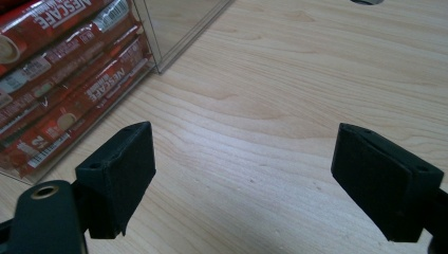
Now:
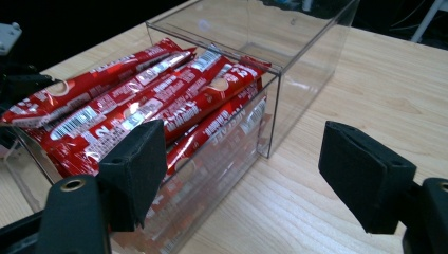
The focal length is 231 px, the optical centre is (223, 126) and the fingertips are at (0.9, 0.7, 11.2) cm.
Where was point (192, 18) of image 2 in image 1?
out of view
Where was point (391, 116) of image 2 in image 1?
[286, 26]
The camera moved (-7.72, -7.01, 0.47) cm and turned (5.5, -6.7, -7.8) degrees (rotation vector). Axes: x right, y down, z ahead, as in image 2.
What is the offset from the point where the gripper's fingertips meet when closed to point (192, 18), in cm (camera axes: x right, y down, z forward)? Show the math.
Match in image 1: out of view, so can't triangulate
Depth by eye ≈ 27.8 cm
Right of the camera = (x - centre x) * depth / focal length = (192 - 223) * 27.8 / 231 = -3.7 cm
Down from the camera = (y - centre y) * depth / focal length = (18 - 126) * 27.8 / 231 = -13.0 cm
From the fingertips = (right, down, depth) - fingertips = (-3.7, -13.0, 27.8) - (0.9, 0.7, 11.2) = (-4.6, -13.7, 16.6) cm
Would the fingertips close on that exact spot? no
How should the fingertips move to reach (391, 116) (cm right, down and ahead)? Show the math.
Match in image 1: (286, 26)
Lens distortion: small
Corrected for the turn = (286, 26) rotated by (-5.5, 6.7, 7.8) degrees = (325, 59)
Shift in x = 325 - 391 = -66 px
Pixels from centre = 325 - 223 = 102 px
Depth = (focal length * move right - pixels from centre * move ahead) / shift = (231 * (-7.72) - 102 * 0.47) / (-66) = (-1783.32 - 47.94) / (-66) = -1831.26 / (-66) = 27.7 cm
Right of the camera ≈ 20.4 cm
Down from the camera ≈ -1.2 cm
From the fingertips = (right, down, depth) - fingertips = (20.4, -1.2, 27.7) - (0.9, 0.7, 11.2) = (19.5, -1.9, 16.5) cm
Would the fingertips close on that exact spot? no
